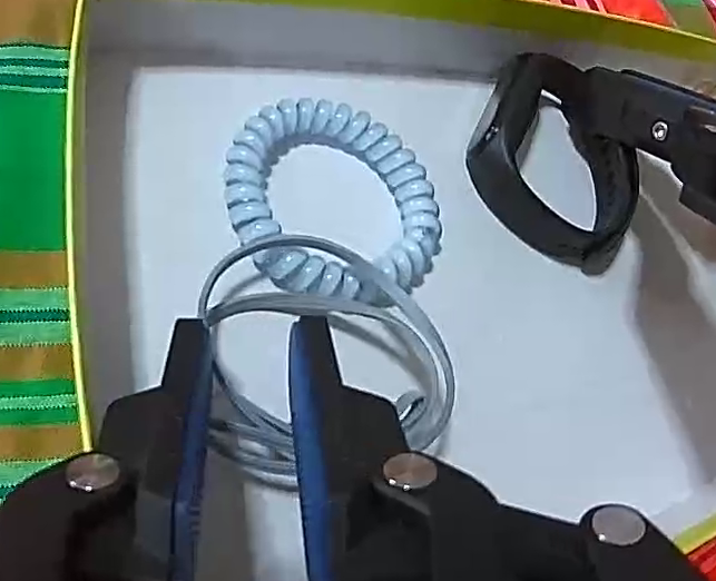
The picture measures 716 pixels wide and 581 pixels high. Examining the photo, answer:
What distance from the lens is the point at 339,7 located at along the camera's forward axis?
16.5cm

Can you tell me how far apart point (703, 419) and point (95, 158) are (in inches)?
7.55

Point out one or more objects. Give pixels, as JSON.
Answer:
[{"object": "pale blue spiral bracelet", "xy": [332, 202]}, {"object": "grey wire necklace", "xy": [413, 336]}, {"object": "black band bracelet", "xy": [547, 177]}]

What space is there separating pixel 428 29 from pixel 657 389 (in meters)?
0.126

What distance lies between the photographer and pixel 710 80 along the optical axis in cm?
23.3

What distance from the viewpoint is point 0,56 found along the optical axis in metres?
0.144

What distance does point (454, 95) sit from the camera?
0.198m

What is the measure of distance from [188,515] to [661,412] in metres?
0.157

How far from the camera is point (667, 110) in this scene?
0.531ft

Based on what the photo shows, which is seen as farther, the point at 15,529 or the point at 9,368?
the point at 9,368

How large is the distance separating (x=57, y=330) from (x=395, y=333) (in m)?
0.075

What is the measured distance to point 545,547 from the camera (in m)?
0.079

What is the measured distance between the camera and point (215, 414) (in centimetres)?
13.7

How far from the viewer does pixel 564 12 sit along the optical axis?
0.630 ft

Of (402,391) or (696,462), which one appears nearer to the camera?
(402,391)

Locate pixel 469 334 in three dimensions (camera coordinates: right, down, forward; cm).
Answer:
(2.8, 1.1, 17.0)

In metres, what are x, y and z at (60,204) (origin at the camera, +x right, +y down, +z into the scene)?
(-0.065, -0.018, 0.140)

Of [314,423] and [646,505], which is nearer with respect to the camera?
[314,423]
